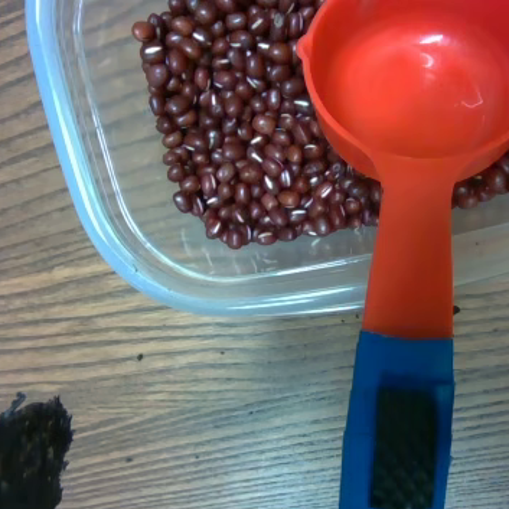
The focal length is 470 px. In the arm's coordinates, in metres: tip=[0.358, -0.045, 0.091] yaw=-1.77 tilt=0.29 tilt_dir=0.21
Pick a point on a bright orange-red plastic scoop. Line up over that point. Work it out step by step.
Bright orange-red plastic scoop: pixel (430, 71)
Spot straight below the gripper: (330, 305)
Gap right in the image ≈ 0.030 m
Gap up in the image ≈ 0.083 m
Image right, in the arm's axes = (cos(yaw), sin(yaw)) = (cos(-1.77), sin(-1.77)) = (-0.198, -0.980)
Image up, in the arm's axes = (-sin(yaw), cos(yaw)) = (0.980, -0.198)
Move = gap right × image right + gap up × image up = 0.030 × (-0.198, -0.980) + 0.083 × (0.980, -0.198) = (0.075, -0.046) m
Goal = tip + move = (0.358, -0.045) + (0.075, -0.046) = (0.433, -0.091) m
Distance to move = √(0.075² + (-0.046)²) = 0.088 m
Lined up before moving (within 0.02 m)? 0.088 ≥ 0.02, so no
